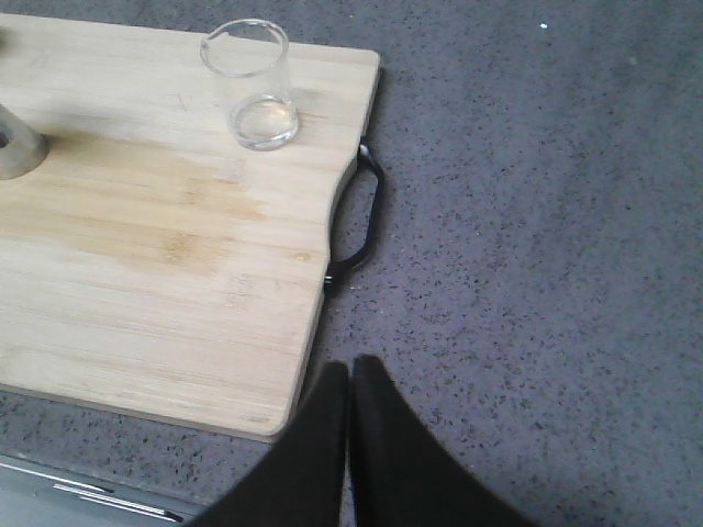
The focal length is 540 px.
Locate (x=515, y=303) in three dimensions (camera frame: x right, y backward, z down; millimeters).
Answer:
(87, -293, 28)

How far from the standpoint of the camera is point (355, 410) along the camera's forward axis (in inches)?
3.76

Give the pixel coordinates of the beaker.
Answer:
(249,83)

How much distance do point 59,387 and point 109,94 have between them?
0.676 ft

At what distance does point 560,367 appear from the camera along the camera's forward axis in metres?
0.273

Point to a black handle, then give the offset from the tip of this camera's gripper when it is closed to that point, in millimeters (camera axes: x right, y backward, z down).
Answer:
[359, 220], offset (2, -208, -51)

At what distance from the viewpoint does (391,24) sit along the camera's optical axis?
1.417ft

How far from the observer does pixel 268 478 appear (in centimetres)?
7.2

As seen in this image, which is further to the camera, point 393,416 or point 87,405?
point 87,405

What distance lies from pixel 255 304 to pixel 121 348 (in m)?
0.067

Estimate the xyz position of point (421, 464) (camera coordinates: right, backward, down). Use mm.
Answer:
(9, -75, 30)

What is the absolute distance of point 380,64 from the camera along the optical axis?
1.330 feet

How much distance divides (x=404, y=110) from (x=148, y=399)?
0.812 feet

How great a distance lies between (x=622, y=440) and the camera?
25.3 cm

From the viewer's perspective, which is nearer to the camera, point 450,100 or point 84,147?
point 84,147

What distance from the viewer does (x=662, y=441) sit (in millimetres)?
253

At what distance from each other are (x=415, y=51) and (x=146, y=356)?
29.4cm

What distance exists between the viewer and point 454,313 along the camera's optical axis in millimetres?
291
